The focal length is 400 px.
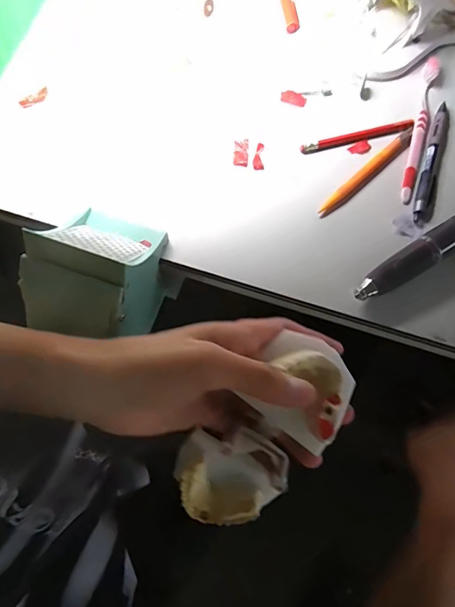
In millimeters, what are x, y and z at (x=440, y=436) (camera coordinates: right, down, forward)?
(198, 123, 373)

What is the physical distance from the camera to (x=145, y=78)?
415 mm

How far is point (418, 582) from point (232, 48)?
50.6 cm

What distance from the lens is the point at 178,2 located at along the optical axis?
16.52 inches

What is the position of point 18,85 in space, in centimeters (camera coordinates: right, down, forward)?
(-20.6, -21.4, 39.6)

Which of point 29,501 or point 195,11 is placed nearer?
point 29,501

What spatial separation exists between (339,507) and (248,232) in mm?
276

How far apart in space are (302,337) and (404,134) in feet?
0.845

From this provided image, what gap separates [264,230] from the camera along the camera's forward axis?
41.2 cm

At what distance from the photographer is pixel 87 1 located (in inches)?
16.97

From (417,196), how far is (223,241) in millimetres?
190

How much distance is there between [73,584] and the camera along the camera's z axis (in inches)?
9.03

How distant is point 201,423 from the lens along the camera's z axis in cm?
27.3

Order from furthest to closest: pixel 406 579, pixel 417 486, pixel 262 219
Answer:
pixel 262 219
pixel 417 486
pixel 406 579

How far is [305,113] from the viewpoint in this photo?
402mm

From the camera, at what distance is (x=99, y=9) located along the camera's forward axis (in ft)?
1.390

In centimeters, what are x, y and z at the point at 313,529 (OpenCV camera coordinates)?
(7.7, 20.1, 35.9)

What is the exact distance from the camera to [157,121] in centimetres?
41.5

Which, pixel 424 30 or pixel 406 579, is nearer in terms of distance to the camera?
pixel 406 579

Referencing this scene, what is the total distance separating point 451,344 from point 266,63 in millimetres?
325

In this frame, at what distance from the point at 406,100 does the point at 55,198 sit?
15.85 inches

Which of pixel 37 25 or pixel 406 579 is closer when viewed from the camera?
pixel 406 579

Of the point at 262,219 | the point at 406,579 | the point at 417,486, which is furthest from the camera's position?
the point at 262,219
